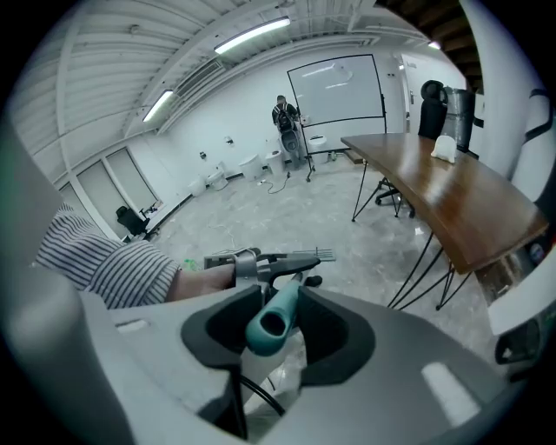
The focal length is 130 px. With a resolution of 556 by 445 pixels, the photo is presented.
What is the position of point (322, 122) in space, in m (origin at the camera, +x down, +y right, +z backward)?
(-1.495, 0.653, -1.641)

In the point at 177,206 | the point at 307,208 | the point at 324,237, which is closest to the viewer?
the point at 324,237

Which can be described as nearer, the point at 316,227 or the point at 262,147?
the point at 316,227

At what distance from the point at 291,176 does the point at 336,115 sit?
1360 mm

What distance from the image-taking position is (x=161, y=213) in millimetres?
3206

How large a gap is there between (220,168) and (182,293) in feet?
13.456

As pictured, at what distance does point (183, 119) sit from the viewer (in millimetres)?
2993

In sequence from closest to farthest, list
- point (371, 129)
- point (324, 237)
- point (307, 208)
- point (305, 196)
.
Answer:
point (324, 237)
point (307, 208)
point (305, 196)
point (371, 129)

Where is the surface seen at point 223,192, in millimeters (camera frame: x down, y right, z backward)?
(-753, -1438, -3207)

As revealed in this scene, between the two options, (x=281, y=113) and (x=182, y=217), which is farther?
(x=182, y=217)

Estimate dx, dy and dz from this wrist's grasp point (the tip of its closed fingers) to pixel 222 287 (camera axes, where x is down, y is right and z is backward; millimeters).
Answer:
(36, -69, -52)

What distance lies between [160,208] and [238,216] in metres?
3.341

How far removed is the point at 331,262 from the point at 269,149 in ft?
10.130

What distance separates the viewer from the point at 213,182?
3444 mm

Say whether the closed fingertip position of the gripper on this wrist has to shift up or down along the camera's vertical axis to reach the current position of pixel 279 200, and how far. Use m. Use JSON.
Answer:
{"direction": "up", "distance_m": 0.370}

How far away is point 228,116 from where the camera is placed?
9.575 feet

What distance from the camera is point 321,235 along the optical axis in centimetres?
117.4

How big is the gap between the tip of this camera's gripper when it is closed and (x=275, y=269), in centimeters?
10.5

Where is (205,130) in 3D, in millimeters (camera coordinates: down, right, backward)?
(-2753, -2235, -3200)

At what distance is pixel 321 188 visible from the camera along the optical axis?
6.074ft

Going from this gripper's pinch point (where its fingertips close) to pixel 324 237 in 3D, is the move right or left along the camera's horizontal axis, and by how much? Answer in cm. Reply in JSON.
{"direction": "right", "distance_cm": 41.8}

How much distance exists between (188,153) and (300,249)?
193.79 inches

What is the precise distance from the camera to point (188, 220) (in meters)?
2.590

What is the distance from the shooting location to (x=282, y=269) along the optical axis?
0.687 ft

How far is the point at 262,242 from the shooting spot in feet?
4.404

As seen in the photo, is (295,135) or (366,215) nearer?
(366,215)

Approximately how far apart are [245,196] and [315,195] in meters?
1.371
